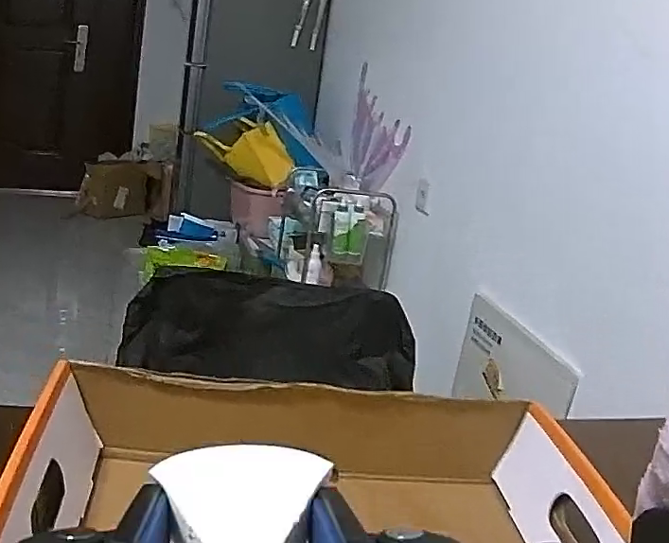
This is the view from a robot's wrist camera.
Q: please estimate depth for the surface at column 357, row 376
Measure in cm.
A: 122.1 cm from the camera.
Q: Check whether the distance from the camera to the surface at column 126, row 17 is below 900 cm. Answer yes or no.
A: yes
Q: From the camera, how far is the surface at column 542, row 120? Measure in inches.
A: 53.9 in or so.
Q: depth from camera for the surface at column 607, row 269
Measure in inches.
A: 45.3 in, roughly.
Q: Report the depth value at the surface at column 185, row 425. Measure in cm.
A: It's 45.4 cm away.
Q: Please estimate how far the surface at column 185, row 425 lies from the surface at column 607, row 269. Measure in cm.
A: The distance is about 90.5 cm.
